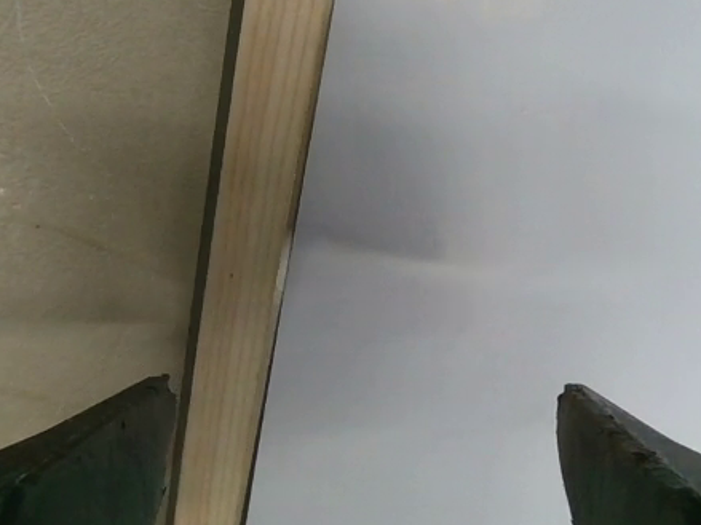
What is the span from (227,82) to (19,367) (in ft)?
0.277

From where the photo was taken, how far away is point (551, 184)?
0.175 m

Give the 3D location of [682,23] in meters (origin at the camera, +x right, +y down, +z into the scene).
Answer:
(0.081, -0.059, 0.163)

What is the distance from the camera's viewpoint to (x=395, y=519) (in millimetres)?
217

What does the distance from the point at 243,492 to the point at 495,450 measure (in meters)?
0.081

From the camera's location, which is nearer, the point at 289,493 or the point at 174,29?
the point at 174,29

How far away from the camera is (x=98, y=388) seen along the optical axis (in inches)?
6.82

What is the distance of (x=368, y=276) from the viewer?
6.90 inches

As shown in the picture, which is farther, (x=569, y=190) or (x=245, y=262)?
(x=569, y=190)

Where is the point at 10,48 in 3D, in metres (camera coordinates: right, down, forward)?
(-0.064, -0.040, 0.135)

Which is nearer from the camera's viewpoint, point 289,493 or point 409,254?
point 409,254

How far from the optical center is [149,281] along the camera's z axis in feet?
0.536

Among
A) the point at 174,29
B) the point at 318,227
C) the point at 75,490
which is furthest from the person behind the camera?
the point at 318,227

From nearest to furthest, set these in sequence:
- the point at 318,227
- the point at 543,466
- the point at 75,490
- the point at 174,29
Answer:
the point at 75,490, the point at 174,29, the point at 318,227, the point at 543,466

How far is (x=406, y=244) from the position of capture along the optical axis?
17.4cm

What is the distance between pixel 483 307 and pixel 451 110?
0.186 ft

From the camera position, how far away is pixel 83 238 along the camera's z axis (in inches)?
6.12

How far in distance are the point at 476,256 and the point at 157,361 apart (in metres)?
0.085

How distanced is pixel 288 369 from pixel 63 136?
7.7 cm

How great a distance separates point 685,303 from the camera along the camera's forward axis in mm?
206

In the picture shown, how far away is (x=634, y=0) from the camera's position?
158 millimetres

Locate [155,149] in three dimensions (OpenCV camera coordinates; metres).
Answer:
(-0.041, -0.024, 0.150)

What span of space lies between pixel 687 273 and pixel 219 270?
0.139 m
